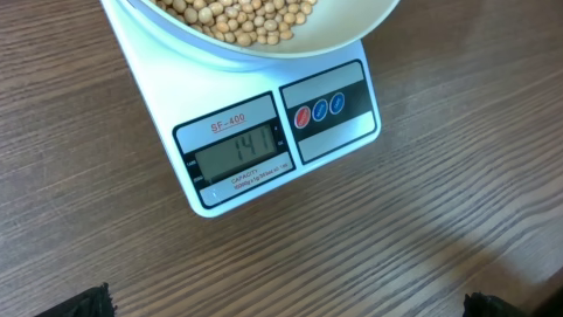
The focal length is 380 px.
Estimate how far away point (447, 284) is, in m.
0.349
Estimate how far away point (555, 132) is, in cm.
39.8
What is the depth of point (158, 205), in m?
0.241
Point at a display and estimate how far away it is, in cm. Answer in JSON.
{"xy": [229, 157], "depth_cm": 24.0}
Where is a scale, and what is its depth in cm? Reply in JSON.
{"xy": [255, 124], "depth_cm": 24.3}
